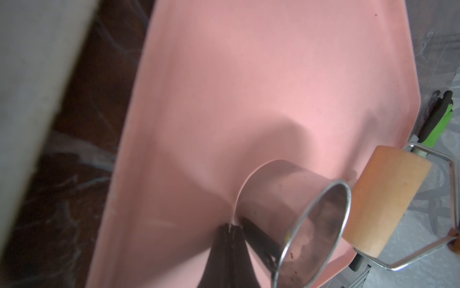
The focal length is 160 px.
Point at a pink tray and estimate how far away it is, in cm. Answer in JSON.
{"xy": [266, 80], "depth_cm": 8.1}
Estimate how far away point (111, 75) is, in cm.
5.1
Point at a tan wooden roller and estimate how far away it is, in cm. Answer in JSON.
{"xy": [395, 172], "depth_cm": 14.5}
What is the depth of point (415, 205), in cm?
52.0
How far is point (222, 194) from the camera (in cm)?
8.9
